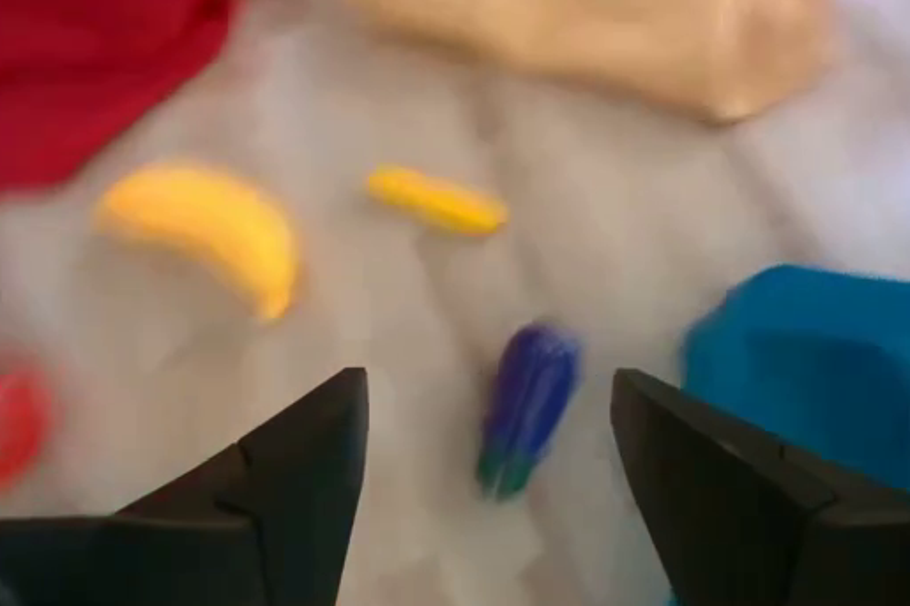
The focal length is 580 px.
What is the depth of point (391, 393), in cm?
26.2
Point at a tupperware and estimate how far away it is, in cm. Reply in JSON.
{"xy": [852, 368], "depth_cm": 26.7}
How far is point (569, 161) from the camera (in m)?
0.288
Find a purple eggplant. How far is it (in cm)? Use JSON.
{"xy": [525, 403], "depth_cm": 24.8}
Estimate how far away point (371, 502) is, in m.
0.252
